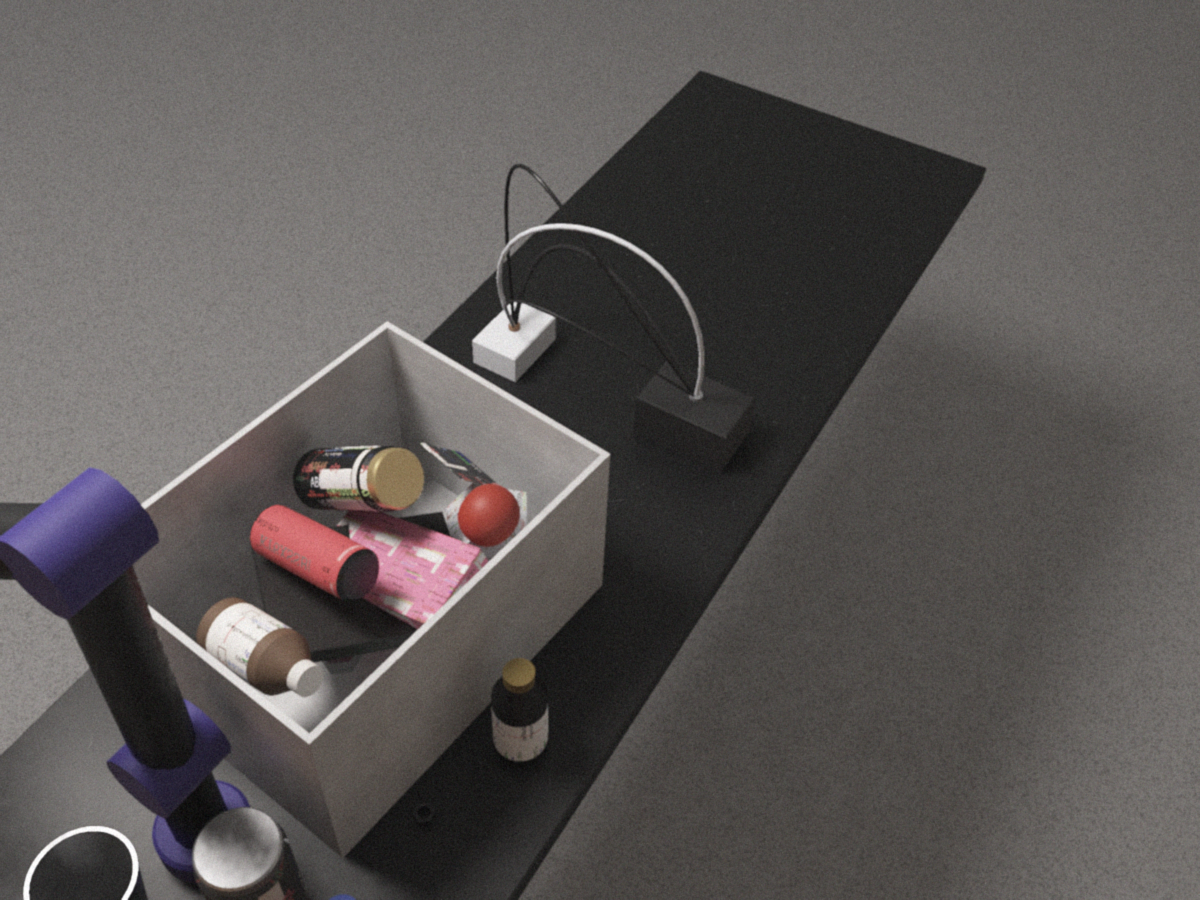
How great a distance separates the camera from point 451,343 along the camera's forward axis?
161.5 cm

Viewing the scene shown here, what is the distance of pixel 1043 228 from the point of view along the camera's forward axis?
3.243m

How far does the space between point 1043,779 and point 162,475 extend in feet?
6.004

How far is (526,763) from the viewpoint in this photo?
1.210 m

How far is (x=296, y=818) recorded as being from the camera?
1.169 m

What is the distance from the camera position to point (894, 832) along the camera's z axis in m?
2.107

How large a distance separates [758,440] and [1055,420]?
150.8cm

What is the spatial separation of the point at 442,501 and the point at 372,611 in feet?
0.836

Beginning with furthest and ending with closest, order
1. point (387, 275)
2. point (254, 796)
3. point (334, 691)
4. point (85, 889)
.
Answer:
point (387, 275)
point (334, 691)
point (254, 796)
point (85, 889)

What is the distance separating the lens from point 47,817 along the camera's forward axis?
116.5 centimetres

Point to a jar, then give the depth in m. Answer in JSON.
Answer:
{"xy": [246, 859], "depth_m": 0.997}

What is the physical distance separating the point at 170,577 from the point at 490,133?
2449 mm

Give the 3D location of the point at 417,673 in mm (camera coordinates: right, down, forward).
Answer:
(-161, 198, 1086)

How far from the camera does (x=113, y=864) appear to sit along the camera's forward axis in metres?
1.077

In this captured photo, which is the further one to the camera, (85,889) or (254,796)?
(254,796)

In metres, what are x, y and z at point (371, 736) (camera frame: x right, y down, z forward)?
(-0.199, 0.250, 1.072)

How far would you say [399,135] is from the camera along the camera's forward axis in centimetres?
342.1

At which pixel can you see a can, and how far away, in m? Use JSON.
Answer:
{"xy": [315, 553], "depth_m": 1.147}

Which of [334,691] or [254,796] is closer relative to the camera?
[254,796]
